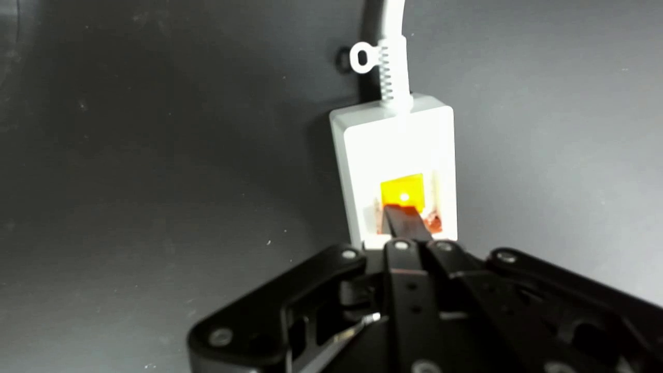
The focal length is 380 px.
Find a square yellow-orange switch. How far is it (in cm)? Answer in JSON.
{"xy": [401, 189], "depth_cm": 17.2}
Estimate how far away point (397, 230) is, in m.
0.14
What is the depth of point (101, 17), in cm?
15.8
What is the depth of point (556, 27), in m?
0.20
